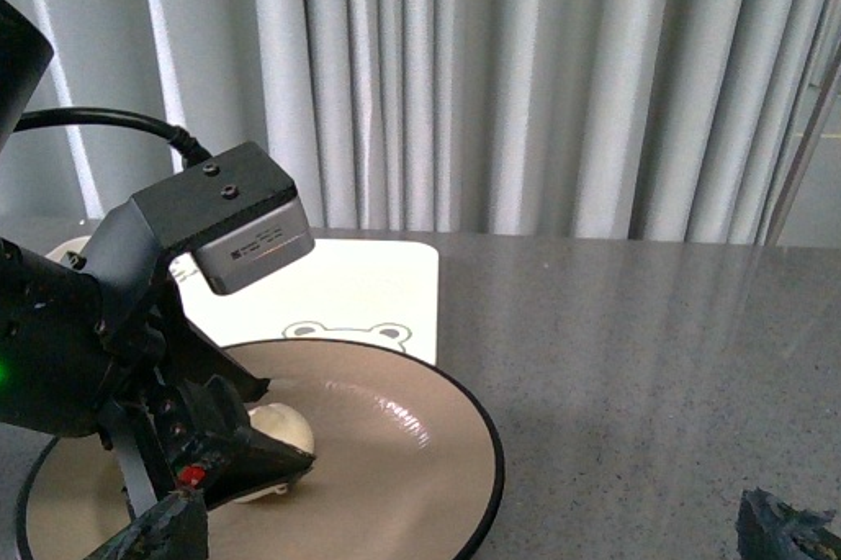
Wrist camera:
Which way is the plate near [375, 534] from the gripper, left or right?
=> Left.
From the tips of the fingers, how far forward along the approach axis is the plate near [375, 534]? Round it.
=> 14 cm.
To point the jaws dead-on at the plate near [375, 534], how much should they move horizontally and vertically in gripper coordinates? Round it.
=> Left 2 cm / down 15 cm.
